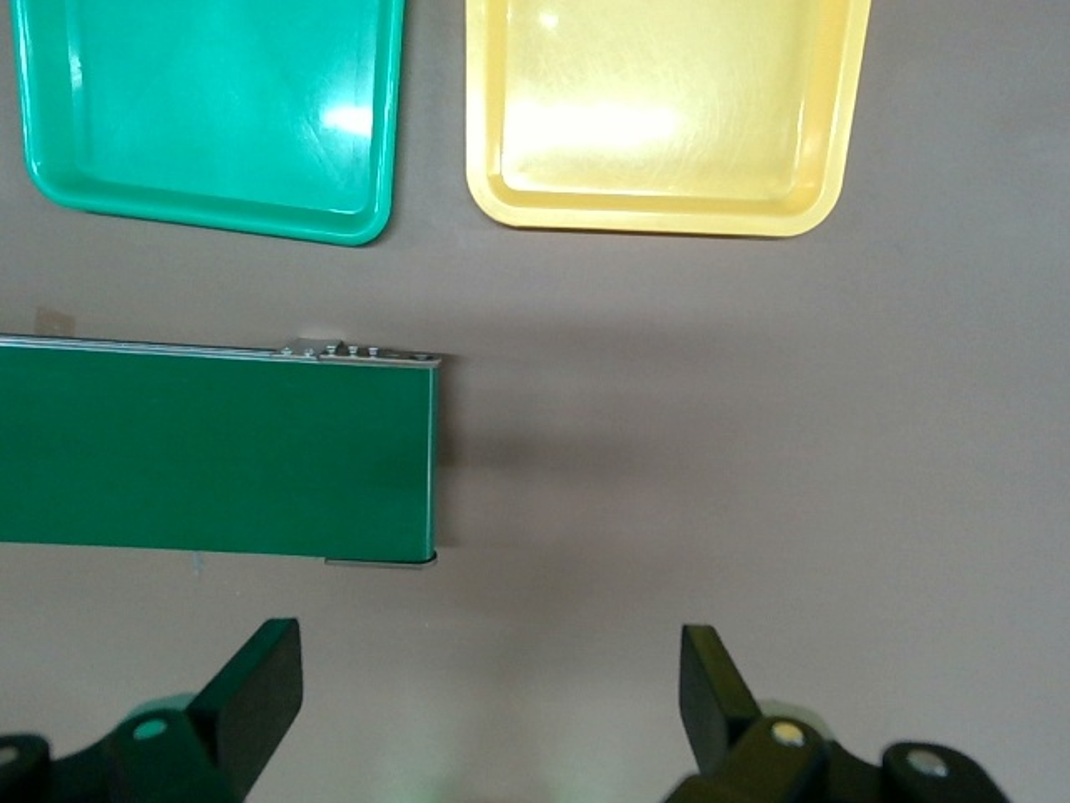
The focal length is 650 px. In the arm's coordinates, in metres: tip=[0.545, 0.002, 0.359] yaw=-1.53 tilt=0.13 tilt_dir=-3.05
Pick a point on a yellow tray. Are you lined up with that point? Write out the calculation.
Yellow tray: at (669, 111)
Where the gripper would land: (517, 366)
Offset right in the image ≈ 0.112 m
Offset up in the image ≈ 0.188 m
Image right, in the arm's axes = (cos(yaw), sin(yaw)) = (cos(-1.53), sin(-1.53)) = (0.041, -0.999)
Image up, in the arm's axes = (-sin(yaw), cos(yaw)) = (0.999, 0.041)
Move = offset right × image right + offset up × image up = 0.112 × (0.041, -0.999) + 0.188 × (0.999, 0.041) = (0.192, -0.104) m
Target = tip + move = (0.545, 0.002) + (0.192, -0.104) = (0.737, -0.102) m
Length of the move = √(0.192² + (-0.104)²) = 0.218 m
Lined up (within 0.02 m)? 0.218 ≥ 0.02, so no
